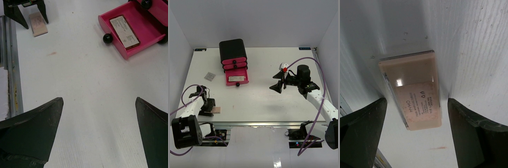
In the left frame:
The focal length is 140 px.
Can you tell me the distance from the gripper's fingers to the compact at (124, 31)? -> 13.1 in
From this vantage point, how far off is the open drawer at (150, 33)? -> 16.7 in
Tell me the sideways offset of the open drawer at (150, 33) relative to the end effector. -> 5.7 in to the right
